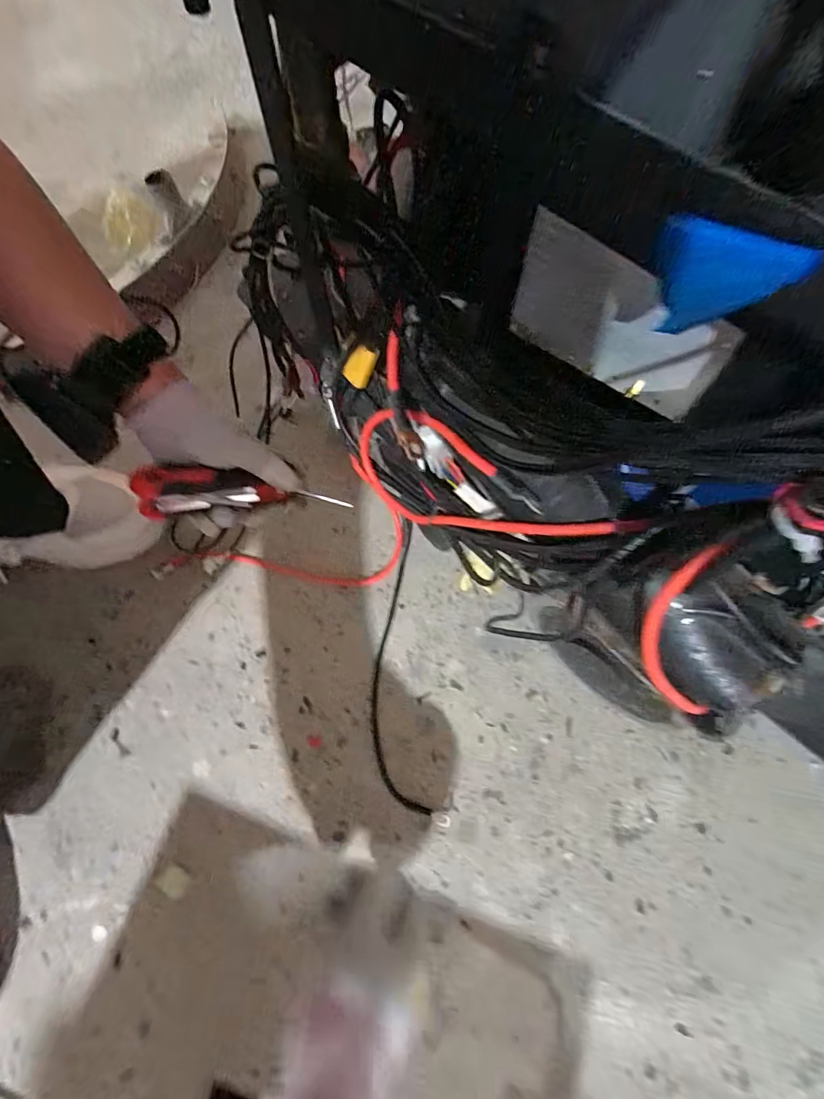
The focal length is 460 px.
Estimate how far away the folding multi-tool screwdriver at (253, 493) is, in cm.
39.3
